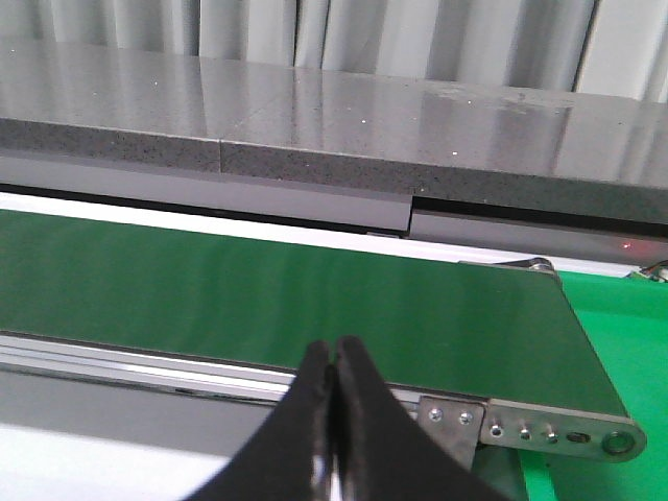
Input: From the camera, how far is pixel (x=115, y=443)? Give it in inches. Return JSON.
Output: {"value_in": 12.6}
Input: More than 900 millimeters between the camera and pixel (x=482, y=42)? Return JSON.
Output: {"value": true}
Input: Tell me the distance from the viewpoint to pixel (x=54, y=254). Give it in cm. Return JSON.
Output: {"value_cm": 37.8}
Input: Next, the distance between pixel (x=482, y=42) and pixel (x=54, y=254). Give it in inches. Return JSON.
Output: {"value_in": 38.4}
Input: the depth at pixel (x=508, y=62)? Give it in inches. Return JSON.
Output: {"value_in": 43.0}
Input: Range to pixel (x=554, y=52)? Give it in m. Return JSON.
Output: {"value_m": 1.078}
